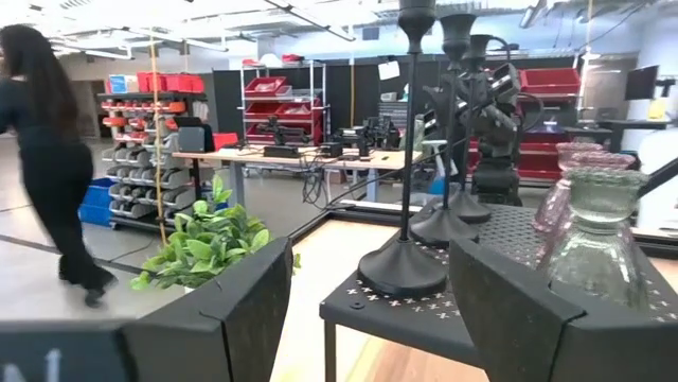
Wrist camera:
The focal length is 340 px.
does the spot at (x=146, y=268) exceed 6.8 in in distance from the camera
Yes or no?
yes
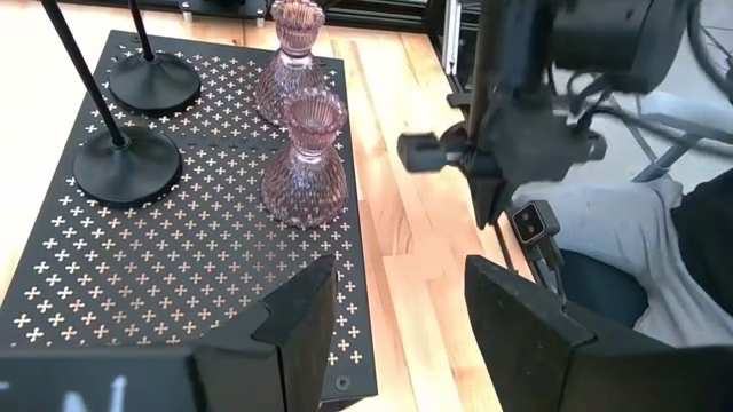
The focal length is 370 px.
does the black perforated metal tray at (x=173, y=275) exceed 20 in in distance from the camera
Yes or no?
no
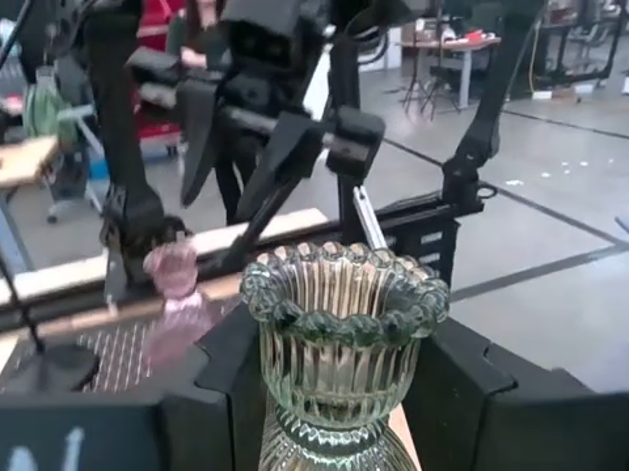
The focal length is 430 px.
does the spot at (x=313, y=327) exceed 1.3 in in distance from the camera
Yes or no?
yes
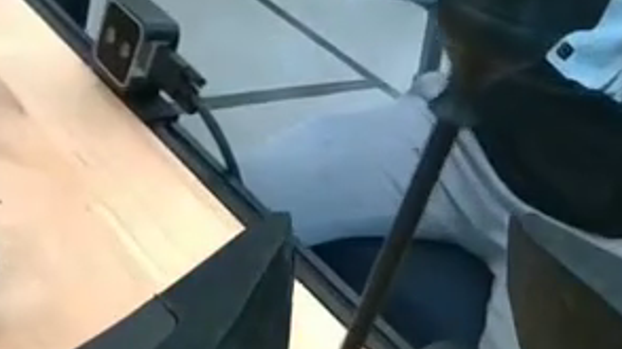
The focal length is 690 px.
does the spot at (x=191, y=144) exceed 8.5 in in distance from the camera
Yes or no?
yes
